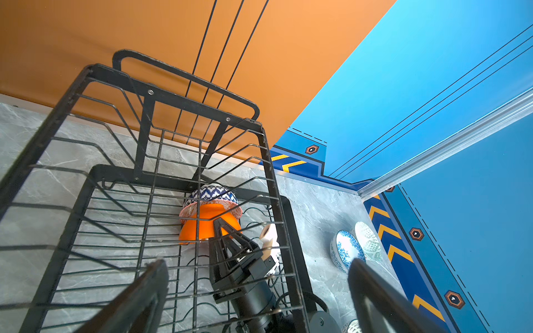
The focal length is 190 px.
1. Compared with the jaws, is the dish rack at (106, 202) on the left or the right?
My answer: left.
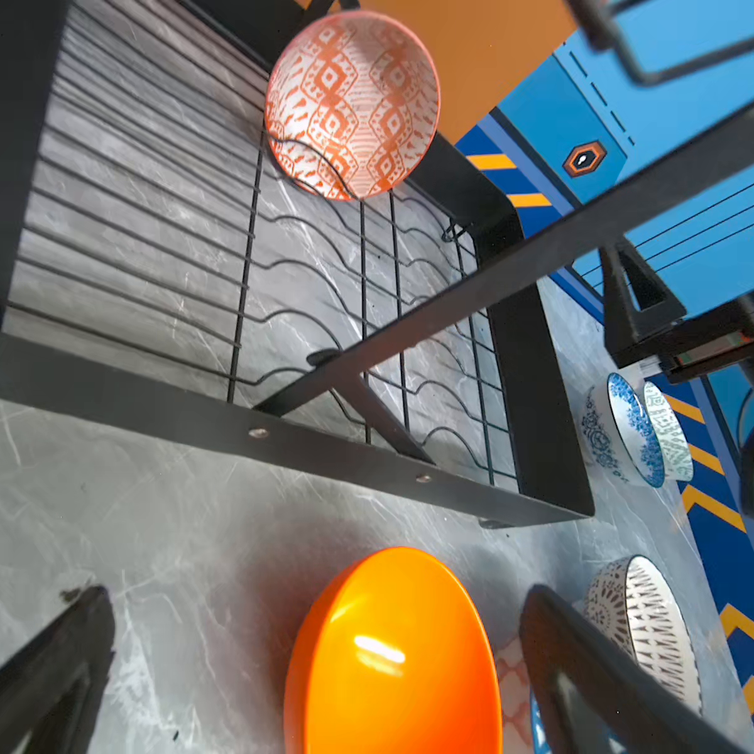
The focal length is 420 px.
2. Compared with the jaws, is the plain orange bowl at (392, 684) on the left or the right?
My answer: right.
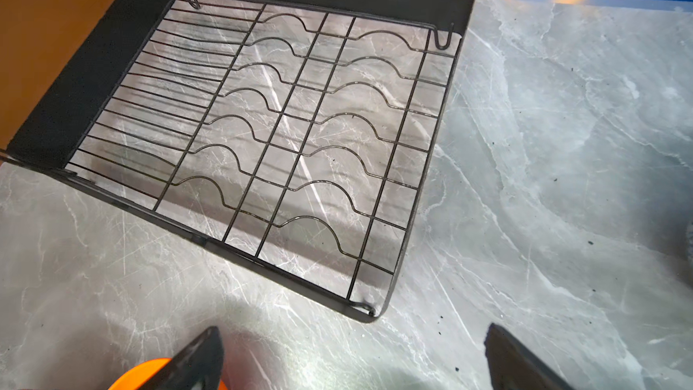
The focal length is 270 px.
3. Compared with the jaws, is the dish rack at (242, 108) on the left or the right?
My answer: left.
